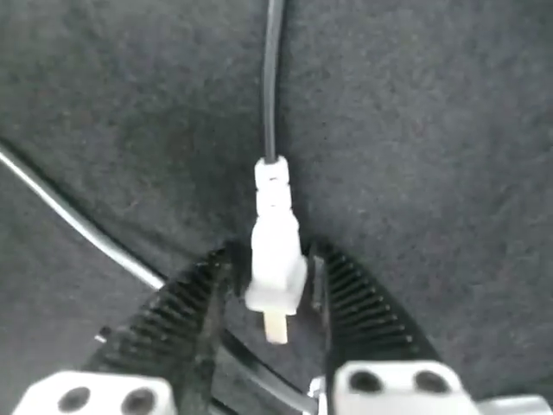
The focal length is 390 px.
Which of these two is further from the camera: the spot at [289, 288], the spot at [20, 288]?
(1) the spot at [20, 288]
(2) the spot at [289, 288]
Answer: 1
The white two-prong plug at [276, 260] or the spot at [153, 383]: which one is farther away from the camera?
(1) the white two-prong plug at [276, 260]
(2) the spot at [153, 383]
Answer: 1
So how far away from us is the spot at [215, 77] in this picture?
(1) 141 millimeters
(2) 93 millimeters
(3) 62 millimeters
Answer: 2
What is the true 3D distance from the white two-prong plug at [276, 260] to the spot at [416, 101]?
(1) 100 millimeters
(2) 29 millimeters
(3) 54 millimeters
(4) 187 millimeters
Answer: 3
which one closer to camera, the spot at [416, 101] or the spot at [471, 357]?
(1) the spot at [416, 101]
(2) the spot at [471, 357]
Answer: 1
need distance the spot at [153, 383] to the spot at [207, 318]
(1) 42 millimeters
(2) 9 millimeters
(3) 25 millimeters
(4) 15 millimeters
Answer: 3
